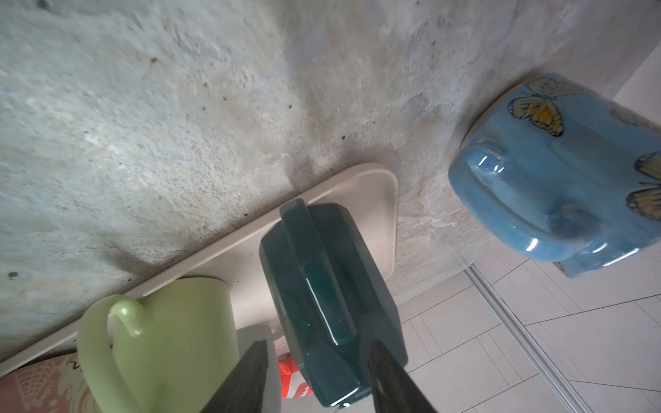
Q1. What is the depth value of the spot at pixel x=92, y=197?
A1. About 10.7cm.

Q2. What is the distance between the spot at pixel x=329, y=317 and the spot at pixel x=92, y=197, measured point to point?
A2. Close to 12.6cm.

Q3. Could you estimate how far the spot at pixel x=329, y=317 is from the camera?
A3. Roughly 12.3cm.

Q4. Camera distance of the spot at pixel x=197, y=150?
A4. The depth is 11.1cm.

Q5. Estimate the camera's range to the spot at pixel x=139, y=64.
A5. About 8.0cm from the camera.

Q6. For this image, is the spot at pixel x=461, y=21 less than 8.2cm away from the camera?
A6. No

